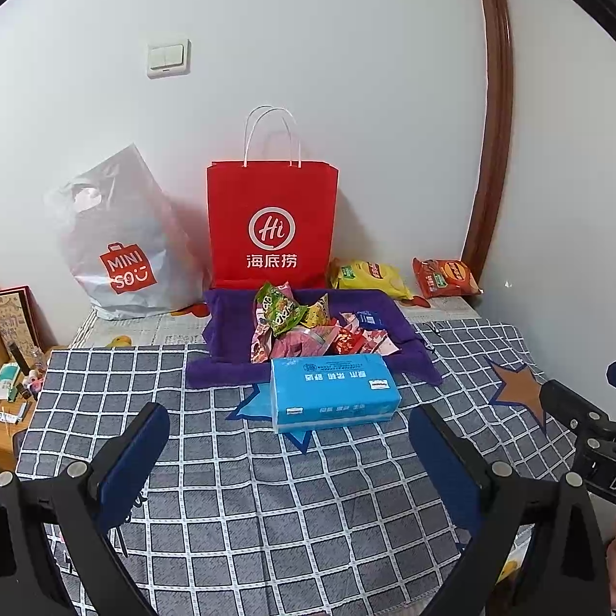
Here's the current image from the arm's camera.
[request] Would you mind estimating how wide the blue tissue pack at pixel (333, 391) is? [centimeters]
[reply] Around 9.2 cm
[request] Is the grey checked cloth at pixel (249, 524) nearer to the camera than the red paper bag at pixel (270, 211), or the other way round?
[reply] The grey checked cloth
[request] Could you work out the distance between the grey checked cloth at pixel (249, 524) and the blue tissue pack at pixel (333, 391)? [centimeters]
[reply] Around 18.2 cm
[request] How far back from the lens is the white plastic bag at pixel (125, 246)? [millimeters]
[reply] Around 444 mm
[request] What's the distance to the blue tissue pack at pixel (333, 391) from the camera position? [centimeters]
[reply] Around 34.7 cm
